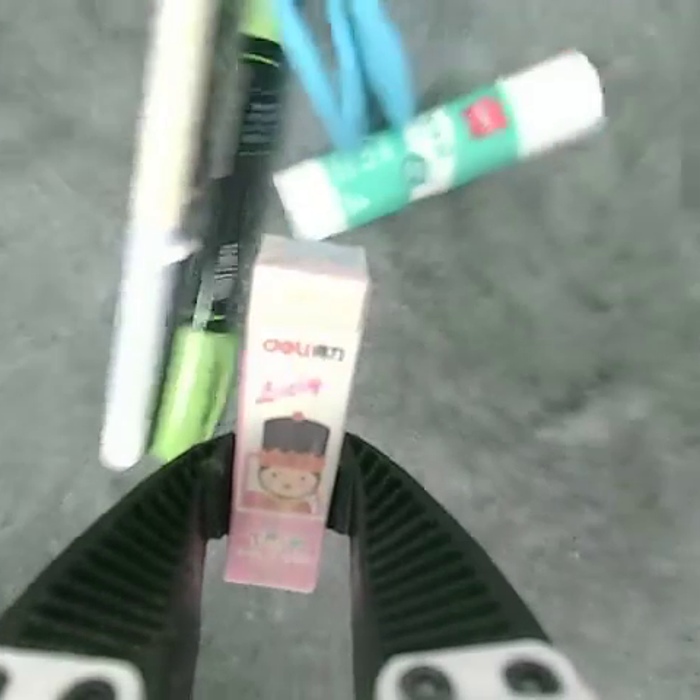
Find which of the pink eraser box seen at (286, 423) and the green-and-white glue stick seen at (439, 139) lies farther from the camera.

The green-and-white glue stick.

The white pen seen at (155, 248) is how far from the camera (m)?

0.17 m.

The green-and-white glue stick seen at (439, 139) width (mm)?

19 mm.

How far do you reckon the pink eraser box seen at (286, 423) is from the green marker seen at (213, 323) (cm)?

7 cm.

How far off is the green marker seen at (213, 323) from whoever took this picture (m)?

0.18 m.

